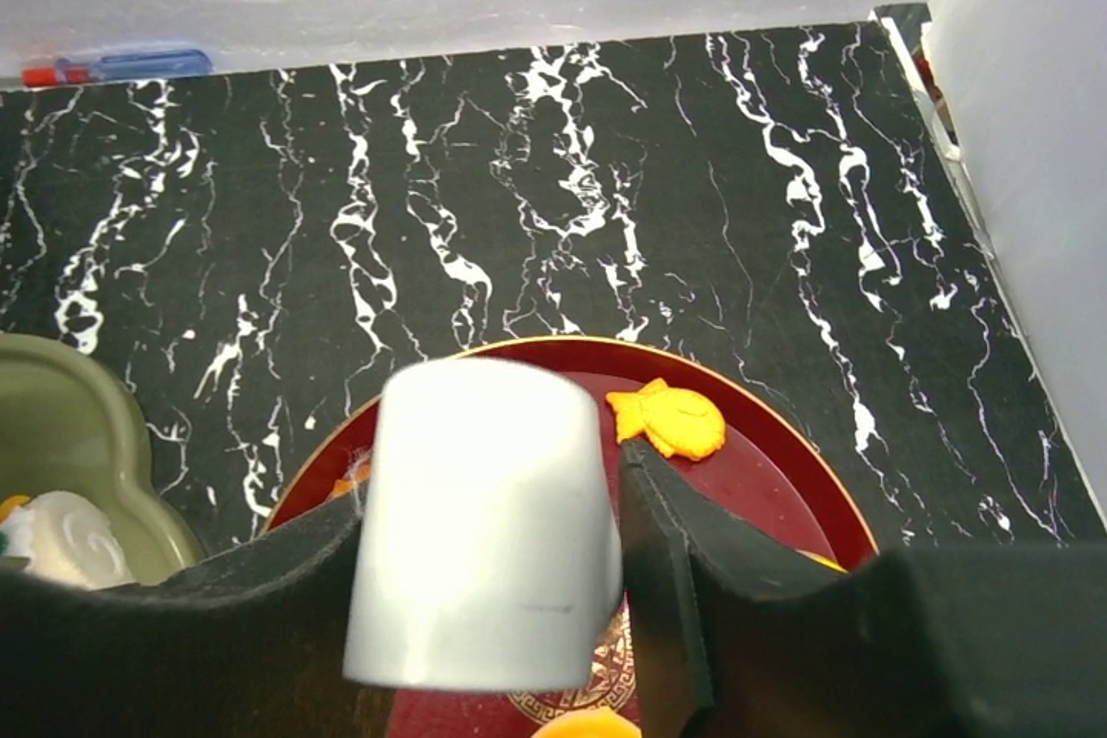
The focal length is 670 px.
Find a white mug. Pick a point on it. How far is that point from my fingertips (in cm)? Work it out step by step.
Where the fingertips would meet: pixel (525, 455), depth ≈ 14.9 cm
White mug: pixel (489, 561), depth ≈ 8.6 cm
Forward = object depth - fingertip depth = 8.6 - 14.9 = -6.3 cm
Right of the fingertips ≈ -0.1 cm
Down from the fingertips ≈ 0.6 cm
Total distance = √(forward² + right² + down²) = √((-6.3)² + (-0.1)² + 0.6²) = 6.3 cm
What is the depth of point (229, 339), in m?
0.371
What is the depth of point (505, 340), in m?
0.346
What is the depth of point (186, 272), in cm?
38.6
